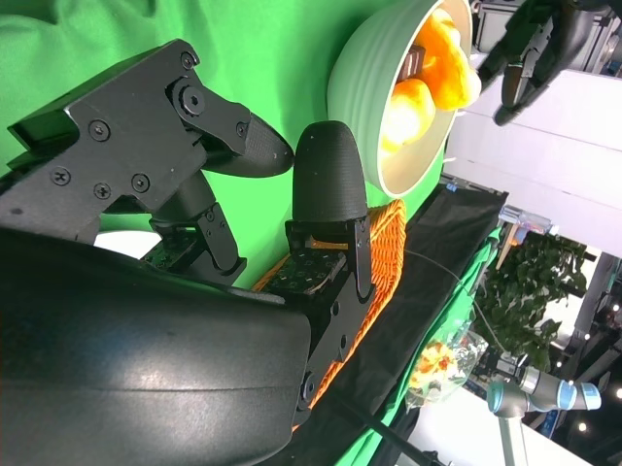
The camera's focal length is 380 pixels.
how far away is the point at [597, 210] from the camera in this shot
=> 92.2 in or so.
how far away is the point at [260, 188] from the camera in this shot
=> 14.4 in or so.
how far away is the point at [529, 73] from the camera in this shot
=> 17.5 in or so.
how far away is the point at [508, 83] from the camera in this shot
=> 18.1 in or so.
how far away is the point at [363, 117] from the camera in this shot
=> 13.0 in or so.
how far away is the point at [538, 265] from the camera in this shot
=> 166.7 in or so.
